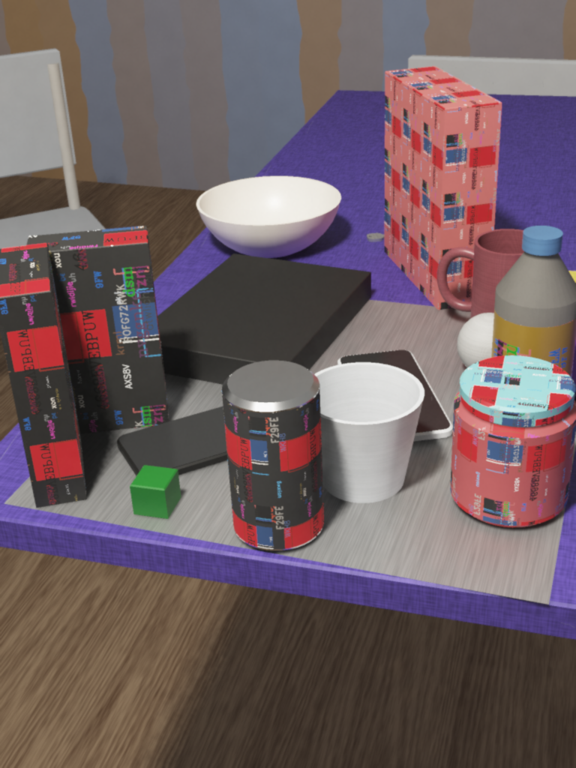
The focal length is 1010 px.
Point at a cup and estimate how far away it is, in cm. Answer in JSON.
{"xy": [371, 446], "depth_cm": 72.4}
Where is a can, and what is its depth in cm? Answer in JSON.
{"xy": [274, 454], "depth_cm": 67.0}
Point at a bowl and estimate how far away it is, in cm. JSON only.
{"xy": [269, 209], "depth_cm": 126.0}
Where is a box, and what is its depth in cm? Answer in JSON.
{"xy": [438, 175], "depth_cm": 98.1}
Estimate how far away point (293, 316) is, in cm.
97.4
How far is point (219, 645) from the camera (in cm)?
185.3
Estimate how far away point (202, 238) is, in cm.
124.5
